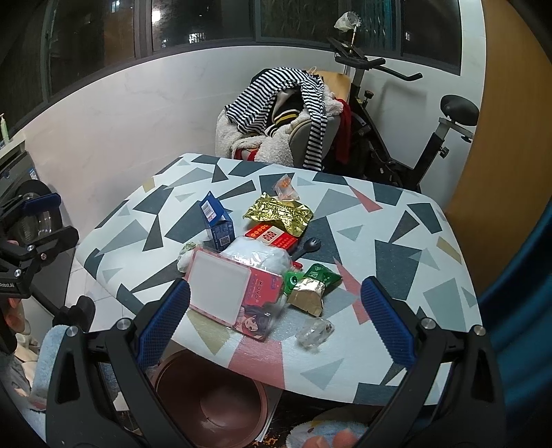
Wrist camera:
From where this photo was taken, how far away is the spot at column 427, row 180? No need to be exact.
102 centimeters

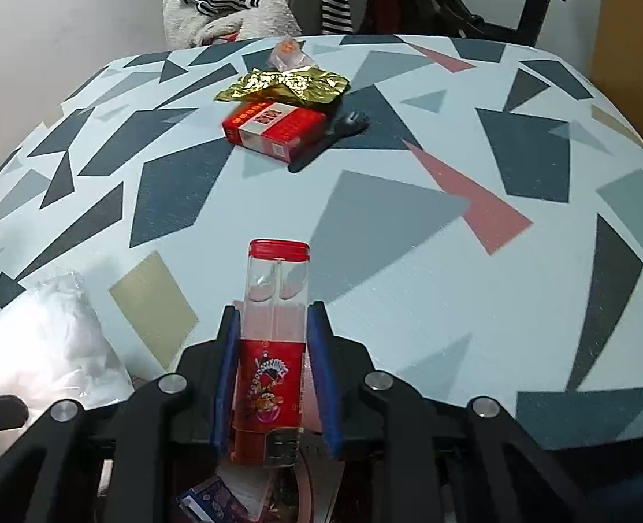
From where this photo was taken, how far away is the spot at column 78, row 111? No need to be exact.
47 centimeters

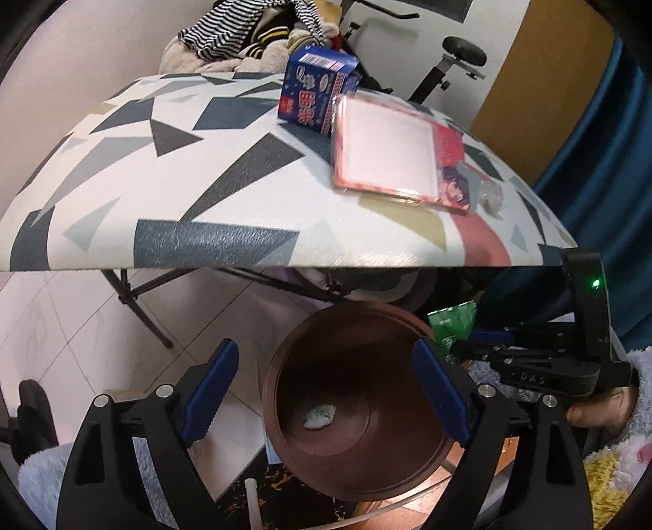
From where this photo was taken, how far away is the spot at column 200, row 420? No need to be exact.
7 centimeters

